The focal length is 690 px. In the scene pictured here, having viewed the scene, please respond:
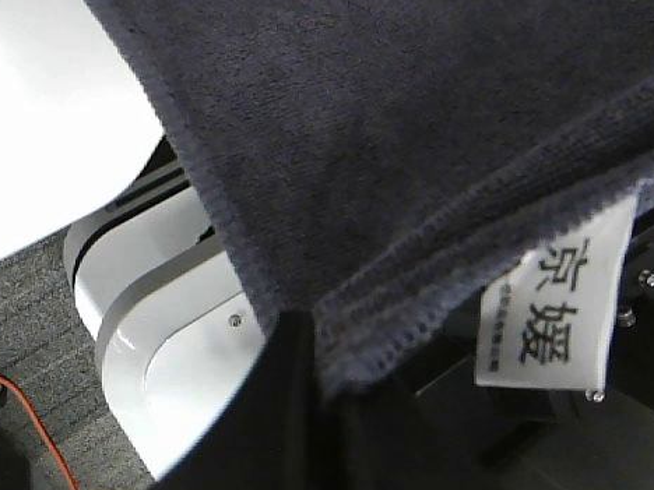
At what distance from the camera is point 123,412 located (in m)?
0.52

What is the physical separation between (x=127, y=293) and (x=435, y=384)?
0.752 ft

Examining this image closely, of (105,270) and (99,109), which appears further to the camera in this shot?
(105,270)

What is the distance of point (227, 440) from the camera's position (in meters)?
0.08

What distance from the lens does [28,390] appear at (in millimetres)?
1051

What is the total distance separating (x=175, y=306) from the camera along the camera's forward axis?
487 mm

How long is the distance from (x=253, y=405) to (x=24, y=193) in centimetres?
19.5

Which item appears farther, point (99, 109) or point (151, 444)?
point (151, 444)

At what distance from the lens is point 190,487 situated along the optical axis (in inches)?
2.78

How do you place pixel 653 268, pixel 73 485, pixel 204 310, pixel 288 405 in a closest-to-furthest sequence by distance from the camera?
pixel 288 405 < pixel 653 268 < pixel 204 310 < pixel 73 485

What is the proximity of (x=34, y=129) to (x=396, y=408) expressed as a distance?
204 millimetres

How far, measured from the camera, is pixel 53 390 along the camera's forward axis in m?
1.07

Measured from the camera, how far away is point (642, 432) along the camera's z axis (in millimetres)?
404

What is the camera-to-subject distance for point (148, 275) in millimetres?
498

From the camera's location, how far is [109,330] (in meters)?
0.48

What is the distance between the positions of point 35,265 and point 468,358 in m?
0.79

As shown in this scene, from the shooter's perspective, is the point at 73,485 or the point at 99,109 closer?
the point at 99,109

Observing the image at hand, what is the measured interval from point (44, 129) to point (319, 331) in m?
0.18

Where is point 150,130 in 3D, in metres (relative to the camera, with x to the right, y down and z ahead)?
(-0.068, -0.044, 0.263)

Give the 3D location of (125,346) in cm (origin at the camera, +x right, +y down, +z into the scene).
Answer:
(-14.0, 7.0, 48.6)

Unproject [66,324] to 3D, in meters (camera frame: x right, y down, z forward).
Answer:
(-0.390, 0.118, 1.046)

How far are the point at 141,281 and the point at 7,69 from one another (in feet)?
0.90

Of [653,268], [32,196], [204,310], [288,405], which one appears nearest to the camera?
[288,405]
